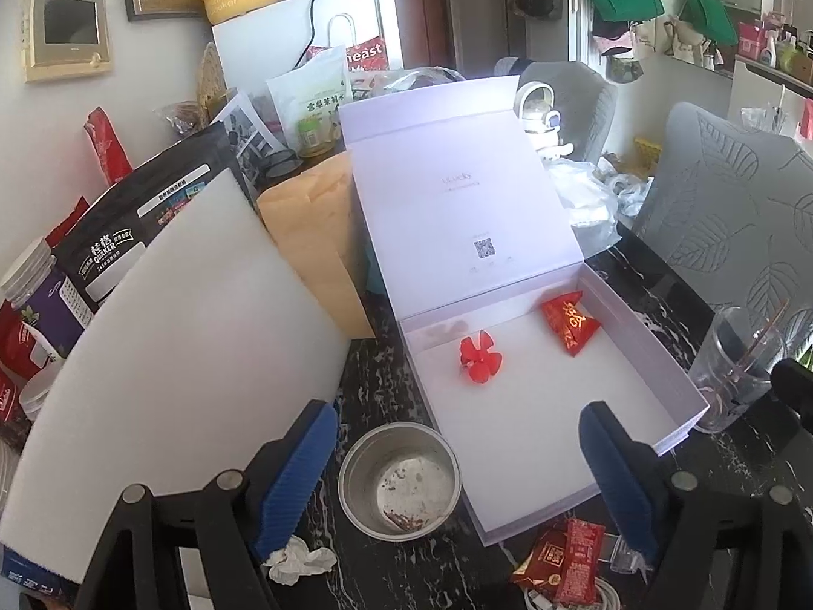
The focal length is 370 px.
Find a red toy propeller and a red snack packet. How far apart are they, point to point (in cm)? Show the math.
Red toy propeller: pixel (479, 357), depth ≈ 36.5 cm
Red snack packet: pixel (568, 322), depth ≈ 38.7 cm
Gap across the image ≈ 10.3 cm
Depth gap = 38.7 - 36.5 = 2.2 cm
Distance = √(gap across the image² + depth gap²) = √(10.3² + 2.2²) = 10.5 cm
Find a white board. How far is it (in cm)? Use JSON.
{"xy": [187, 345], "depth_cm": 20.6}
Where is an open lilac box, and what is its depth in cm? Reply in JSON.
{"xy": [683, 389], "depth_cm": 29.6}
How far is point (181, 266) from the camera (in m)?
0.209
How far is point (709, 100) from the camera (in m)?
1.579
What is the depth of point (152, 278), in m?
0.178
